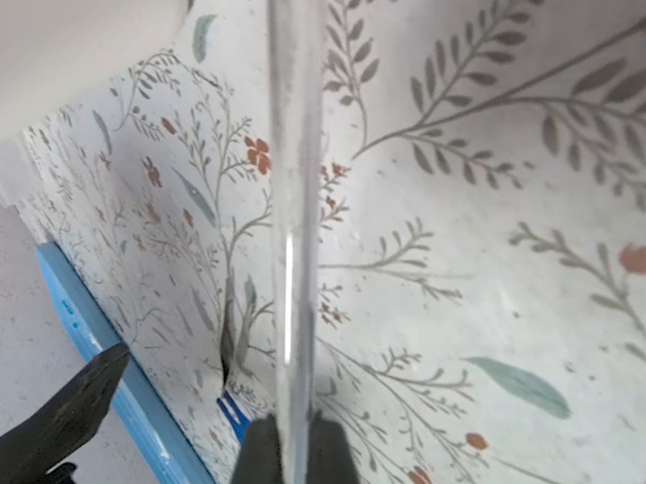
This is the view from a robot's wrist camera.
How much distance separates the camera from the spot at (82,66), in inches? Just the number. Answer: 5.4
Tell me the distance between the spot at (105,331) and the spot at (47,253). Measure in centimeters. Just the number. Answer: 11.0
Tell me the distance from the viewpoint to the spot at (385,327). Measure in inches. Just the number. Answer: 6.9
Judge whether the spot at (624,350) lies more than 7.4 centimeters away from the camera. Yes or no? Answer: yes
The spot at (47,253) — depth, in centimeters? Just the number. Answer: 60.8
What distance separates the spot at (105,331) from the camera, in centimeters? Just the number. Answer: 58.4
